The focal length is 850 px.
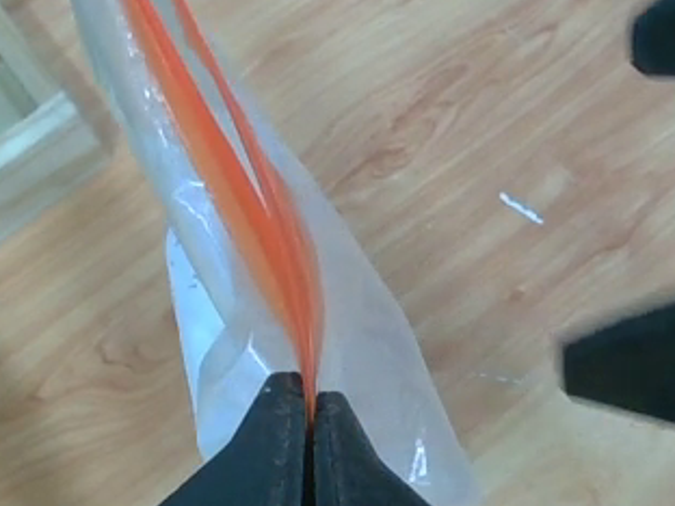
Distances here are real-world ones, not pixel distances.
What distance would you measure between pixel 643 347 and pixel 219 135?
0.08m

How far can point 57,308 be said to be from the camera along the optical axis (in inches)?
17.30

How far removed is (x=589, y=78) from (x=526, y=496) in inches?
8.82

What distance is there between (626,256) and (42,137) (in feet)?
0.97

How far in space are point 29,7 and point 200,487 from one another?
480mm

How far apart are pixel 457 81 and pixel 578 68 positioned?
0.214ft

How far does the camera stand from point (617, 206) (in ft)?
1.43

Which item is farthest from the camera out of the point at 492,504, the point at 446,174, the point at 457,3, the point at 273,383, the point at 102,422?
the point at 457,3

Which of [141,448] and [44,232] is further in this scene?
[44,232]

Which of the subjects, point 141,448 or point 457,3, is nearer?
point 141,448

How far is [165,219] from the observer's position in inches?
17.82

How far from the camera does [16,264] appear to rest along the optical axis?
0.45 metres

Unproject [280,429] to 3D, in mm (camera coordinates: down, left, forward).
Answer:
(25, 8, 117)

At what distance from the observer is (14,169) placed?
1.372ft

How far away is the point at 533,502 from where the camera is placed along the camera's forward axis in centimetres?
38.8

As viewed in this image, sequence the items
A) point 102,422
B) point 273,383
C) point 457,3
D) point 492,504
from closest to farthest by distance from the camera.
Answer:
point 273,383 < point 492,504 < point 102,422 < point 457,3

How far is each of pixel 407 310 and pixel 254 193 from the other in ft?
0.93

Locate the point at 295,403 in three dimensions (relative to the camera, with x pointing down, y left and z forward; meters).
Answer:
(0.023, 0.007, 0.130)

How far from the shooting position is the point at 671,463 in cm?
39.0

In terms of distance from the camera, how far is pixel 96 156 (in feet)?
1.49

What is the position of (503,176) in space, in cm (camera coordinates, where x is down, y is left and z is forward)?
(-4.0, -8.6, 44.7)

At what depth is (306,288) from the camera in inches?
5.44

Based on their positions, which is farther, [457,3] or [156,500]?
[457,3]
